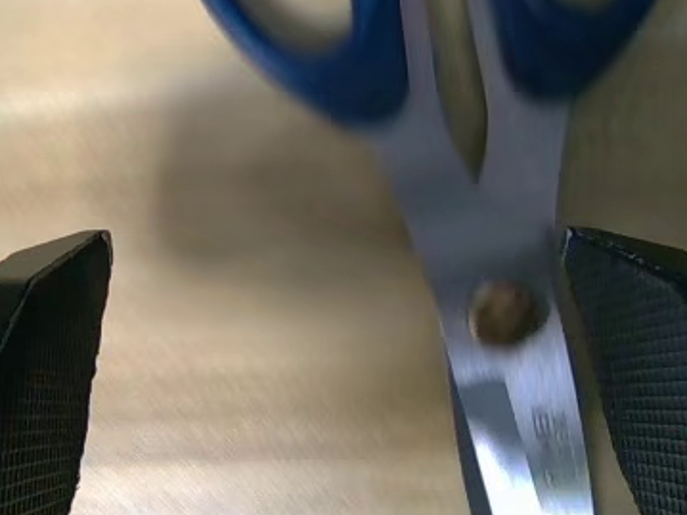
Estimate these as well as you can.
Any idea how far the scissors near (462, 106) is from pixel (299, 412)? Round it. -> Roughly 0.05 m
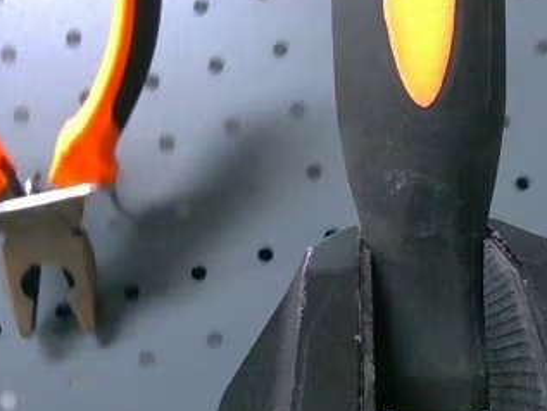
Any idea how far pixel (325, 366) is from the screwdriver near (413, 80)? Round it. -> Roughly 0.04 m
